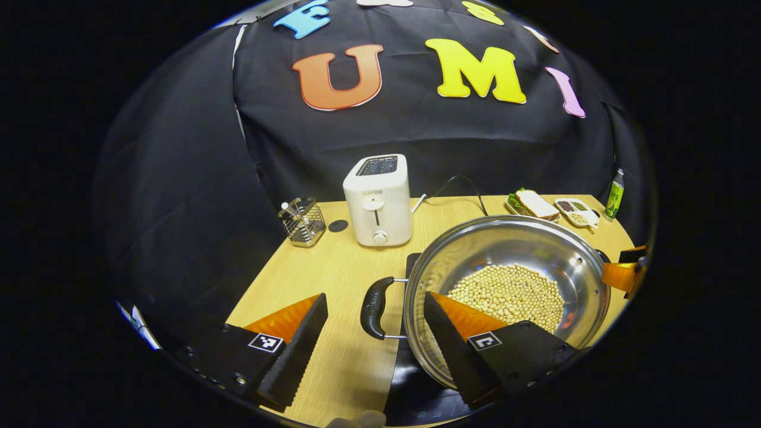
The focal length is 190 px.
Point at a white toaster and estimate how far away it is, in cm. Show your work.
Pixel: (376, 182)
Edges: (348, 203), (409, 198)
Apparent size = sqrt((409 - 348)^2 + (203 - 198)^2) = 61 px
Real size: about 10.6 cm
Distance from the camera = focal length * real size / apparent size = 190 * 10.6 / 61 = 33.0 cm
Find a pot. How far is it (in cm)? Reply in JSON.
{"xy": [495, 239], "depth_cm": 23.1}
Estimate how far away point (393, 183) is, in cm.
30.1
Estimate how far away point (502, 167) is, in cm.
53.5
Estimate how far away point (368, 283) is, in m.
0.301
